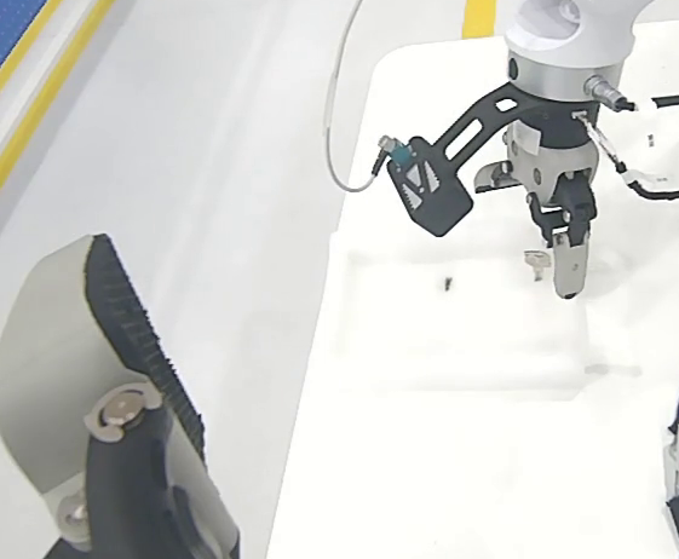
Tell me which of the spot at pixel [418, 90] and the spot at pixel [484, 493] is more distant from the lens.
the spot at pixel [418, 90]

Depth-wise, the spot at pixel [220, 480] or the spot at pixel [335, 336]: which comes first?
the spot at pixel [335, 336]

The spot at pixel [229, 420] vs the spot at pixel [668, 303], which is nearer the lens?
the spot at pixel [668, 303]

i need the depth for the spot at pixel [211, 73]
approx. 204.5 cm

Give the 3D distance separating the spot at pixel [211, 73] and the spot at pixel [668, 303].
approx. 185.9 cm

